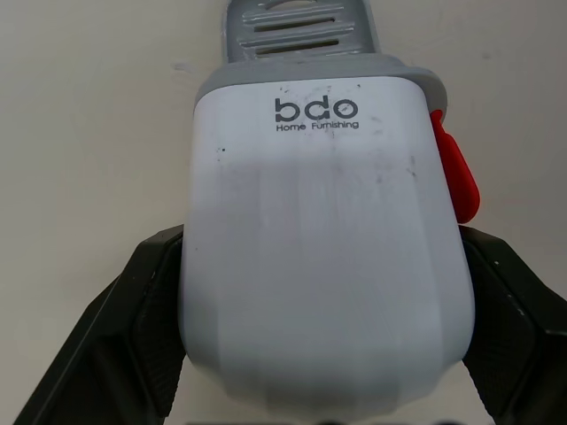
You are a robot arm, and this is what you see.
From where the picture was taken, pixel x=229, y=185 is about 76 mm away.
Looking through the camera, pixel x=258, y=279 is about 67 mm away.
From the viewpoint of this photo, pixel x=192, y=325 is 69 mm away.
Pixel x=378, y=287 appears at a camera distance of 66 mm.
